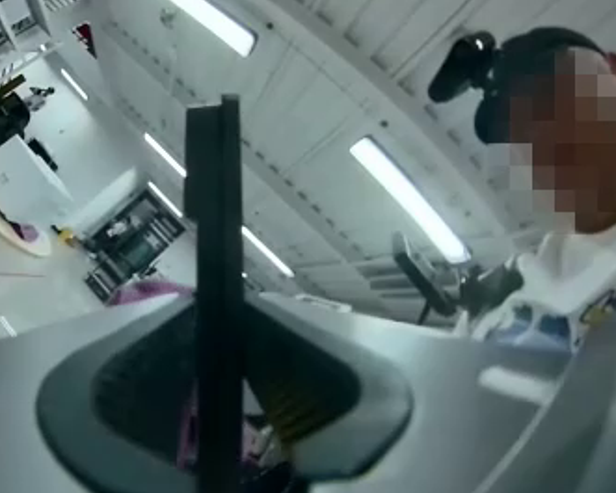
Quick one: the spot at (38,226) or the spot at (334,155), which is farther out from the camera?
The spot at (334,155) lies farther out.

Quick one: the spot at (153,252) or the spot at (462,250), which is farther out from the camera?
The spot at (153,252) lies farther out.

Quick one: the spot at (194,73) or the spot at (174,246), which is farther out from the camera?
The spot at (174,246) lies farther out.

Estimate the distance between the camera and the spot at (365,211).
Depth: 302 cm.

